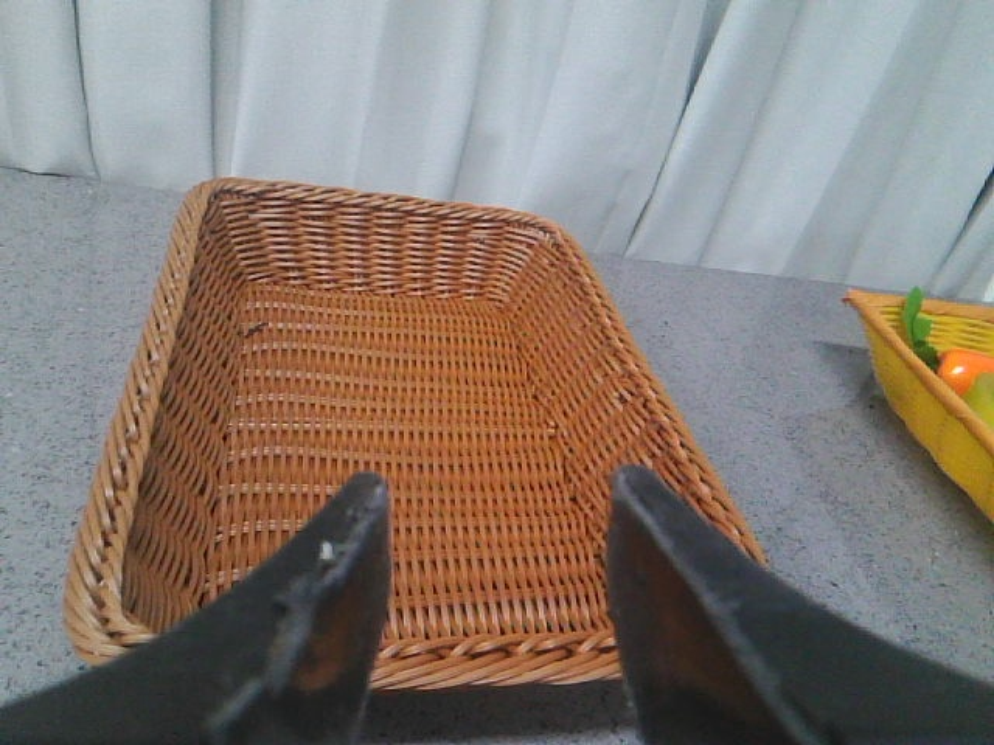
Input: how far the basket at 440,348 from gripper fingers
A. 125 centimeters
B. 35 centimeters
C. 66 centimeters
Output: B. 35 centimeters
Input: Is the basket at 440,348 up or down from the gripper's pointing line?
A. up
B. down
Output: B. down
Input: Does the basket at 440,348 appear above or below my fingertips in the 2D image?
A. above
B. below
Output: A. above
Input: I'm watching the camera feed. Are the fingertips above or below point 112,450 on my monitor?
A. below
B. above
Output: A. below
